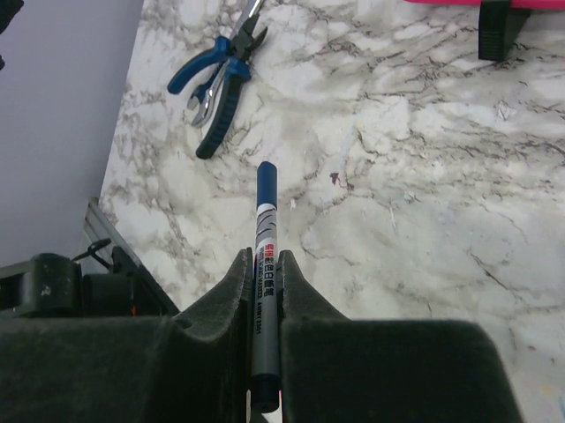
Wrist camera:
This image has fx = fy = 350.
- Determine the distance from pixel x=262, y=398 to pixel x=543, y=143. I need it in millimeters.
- Approximately 179 mm.
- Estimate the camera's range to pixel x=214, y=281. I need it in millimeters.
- Approximately 359 mm.
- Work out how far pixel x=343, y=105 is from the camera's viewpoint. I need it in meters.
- Approximately 0.262 m.
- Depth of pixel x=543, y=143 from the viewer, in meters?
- Approximately 0.170 m.
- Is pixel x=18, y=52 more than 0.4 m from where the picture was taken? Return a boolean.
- True
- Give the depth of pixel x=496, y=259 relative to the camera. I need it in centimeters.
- Approximately 18.0 cm.
